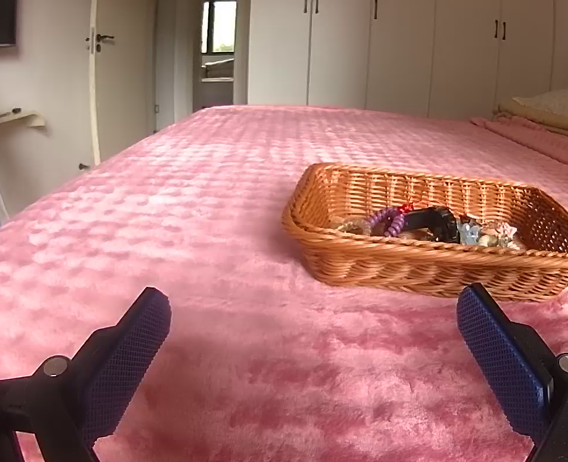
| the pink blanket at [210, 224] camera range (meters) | 0.4 |
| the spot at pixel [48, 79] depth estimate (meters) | 1.5 |
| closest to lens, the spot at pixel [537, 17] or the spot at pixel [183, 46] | spot at pixel [537, 17] |
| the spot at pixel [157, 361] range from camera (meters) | 0.2 |
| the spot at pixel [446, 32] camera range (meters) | 1.8 |
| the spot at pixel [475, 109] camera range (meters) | 2.0 |
